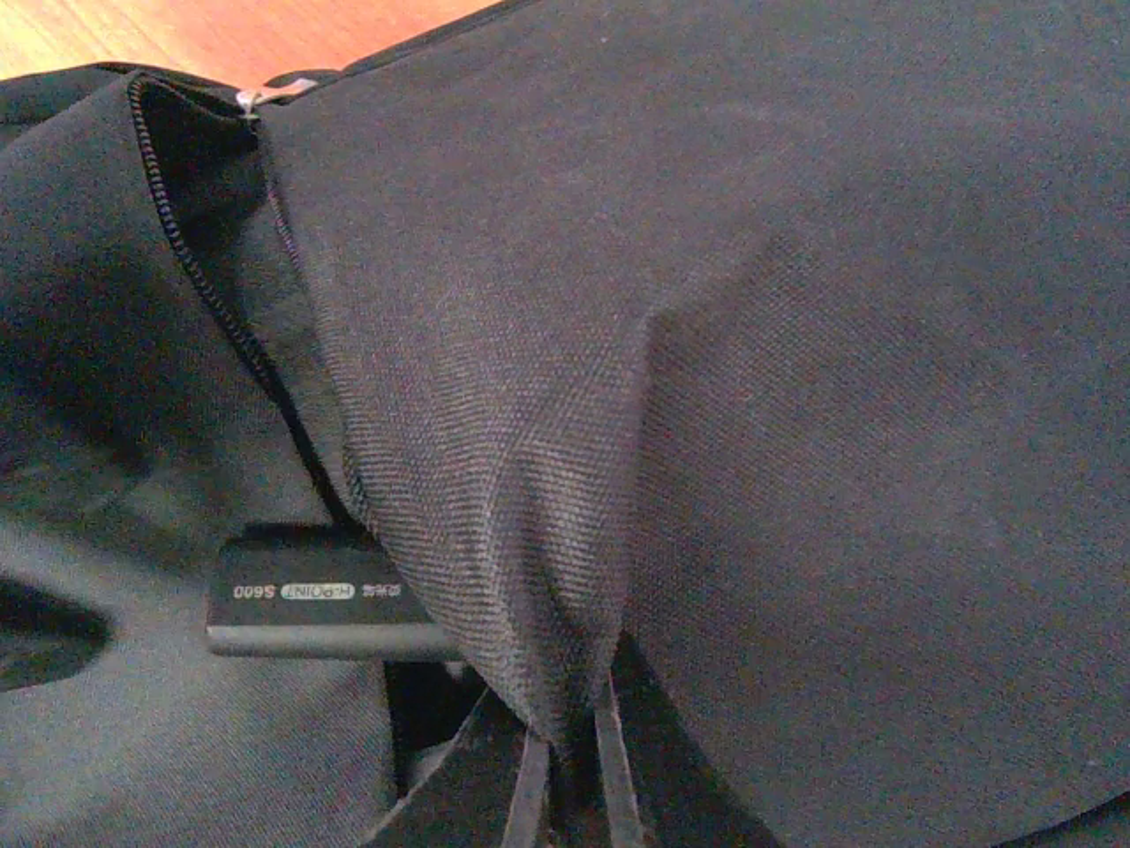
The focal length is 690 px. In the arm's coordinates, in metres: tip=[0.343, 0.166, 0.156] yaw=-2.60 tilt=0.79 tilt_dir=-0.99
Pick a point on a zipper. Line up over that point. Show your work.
Zipper: at (315, 472)
Where the gripper would land: (573, 668)
Offset right in the image ≈ -0.061 m
Offset up in the image ≈ 0.042 m
Image right, in the arm's axes = (cos(yaw), sin(yaw)) = (cos(-2.60), sin(-2.60)) = (-0.857, -0.516)
Image up, in the arm's axes = (-sin(yaw), cos(yaw)) = (0.516, -0.857)
Move = offset right * image right + offset up * image up = -0.061 * (-0.857, -0.516) + 0.042 * (0.516, -0.857) = (0.074, -0.005) m
Target = tip + move = (0.343, 0.166) + (0.074, -0.005) = (0.417, 0.161) m
Length of the move = sqrt(0.074^2 + (-0.005)^2) = 0.074 m
Already lined up (within 0.02 m)? 0.074 >= 0.02, so no
